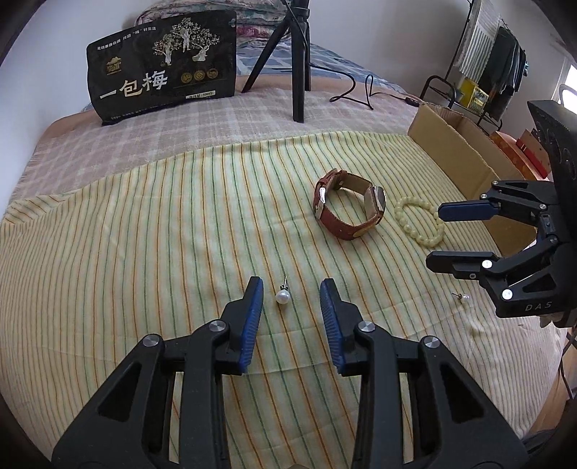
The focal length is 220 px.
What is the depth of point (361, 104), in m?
0.347
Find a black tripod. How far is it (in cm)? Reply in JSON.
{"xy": [299, 80], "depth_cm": 25.3}
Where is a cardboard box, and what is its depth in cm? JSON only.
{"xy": [455, 144], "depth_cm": 21.6}
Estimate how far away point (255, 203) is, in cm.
17.1
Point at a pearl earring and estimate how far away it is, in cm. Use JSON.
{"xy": [283, 297], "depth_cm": 12.7}
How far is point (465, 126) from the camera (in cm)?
30.1
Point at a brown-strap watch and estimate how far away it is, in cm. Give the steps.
Position in the image: (335, 179)
Edges: (314, 191), (380, 221)
Span in the image = sqrt((380 - 314)**2 + (221 - 191)**2) = 72 px
Actual span ~ 5.5 cm
Depth = focal length * actual span / span in the image = 220 * 5.5 / 72 = 16.8 cm
